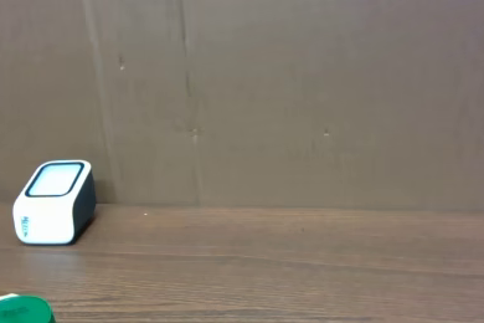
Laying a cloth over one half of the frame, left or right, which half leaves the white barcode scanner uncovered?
Right.
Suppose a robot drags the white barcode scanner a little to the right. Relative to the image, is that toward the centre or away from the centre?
Toward the centre.
